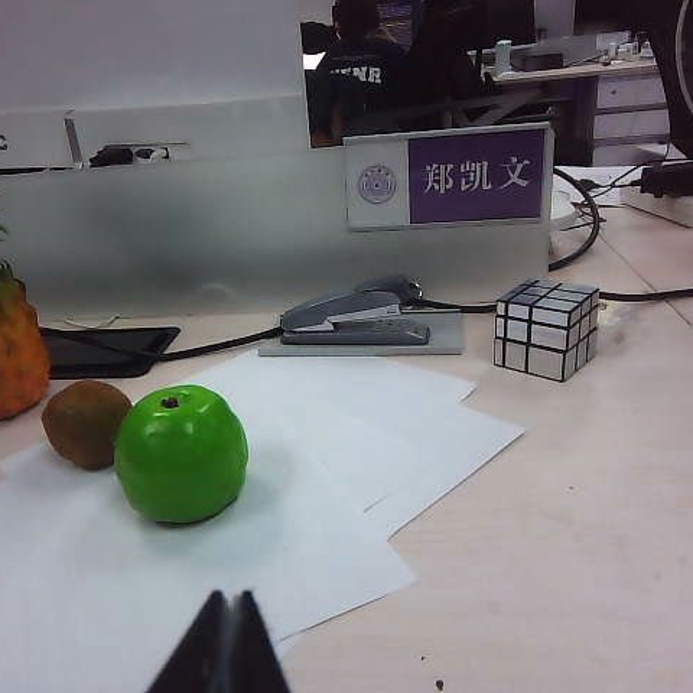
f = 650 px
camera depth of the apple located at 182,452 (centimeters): 36.5
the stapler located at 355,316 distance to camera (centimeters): 59.1
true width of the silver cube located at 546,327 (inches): 3.1
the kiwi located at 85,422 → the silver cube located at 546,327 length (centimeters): 33.9
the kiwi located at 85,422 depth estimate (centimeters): 44.0
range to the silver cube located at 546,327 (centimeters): 49.2
